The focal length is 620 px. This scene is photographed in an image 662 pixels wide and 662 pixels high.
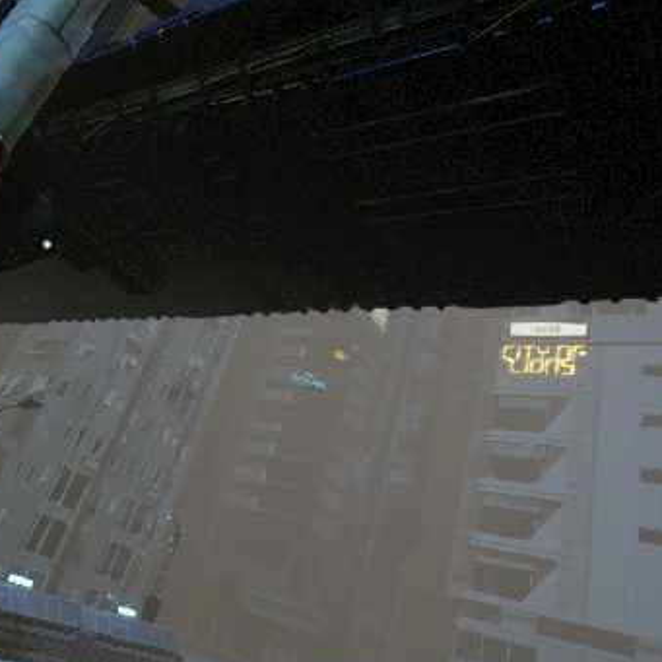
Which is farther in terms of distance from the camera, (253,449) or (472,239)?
(253,449)

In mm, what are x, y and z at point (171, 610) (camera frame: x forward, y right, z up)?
(60123, -15307, -26557)

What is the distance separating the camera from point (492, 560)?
67.6m

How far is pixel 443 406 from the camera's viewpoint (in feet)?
256

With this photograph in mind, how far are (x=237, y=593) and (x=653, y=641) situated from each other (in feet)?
122

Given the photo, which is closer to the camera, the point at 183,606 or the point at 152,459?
the point at 152,459

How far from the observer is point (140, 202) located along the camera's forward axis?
9470 millimetres

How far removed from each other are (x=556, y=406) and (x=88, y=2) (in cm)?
7184

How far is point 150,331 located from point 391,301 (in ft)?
123

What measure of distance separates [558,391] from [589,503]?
13.2 meters

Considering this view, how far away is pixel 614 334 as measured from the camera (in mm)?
73437

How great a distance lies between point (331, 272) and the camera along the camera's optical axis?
9.82 m

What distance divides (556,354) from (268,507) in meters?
38.5

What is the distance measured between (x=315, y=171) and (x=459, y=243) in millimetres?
2158

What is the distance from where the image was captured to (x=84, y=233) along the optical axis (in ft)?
30.5

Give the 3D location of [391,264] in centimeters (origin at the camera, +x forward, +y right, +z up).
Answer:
(919, 88, 100)

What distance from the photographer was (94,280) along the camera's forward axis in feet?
40.8

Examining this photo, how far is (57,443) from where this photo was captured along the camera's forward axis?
3943 centimetres

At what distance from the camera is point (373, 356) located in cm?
7626

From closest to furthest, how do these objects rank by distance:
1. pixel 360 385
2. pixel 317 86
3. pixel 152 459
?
1. pixel 317 86
2. pixel 152 459
3. pixel 360 385

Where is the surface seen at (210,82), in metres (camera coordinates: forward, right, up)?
(7.47, -1.49, 3.07)

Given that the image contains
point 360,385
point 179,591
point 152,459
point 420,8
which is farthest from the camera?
point 360,385

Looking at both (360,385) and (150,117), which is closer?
(150,117)
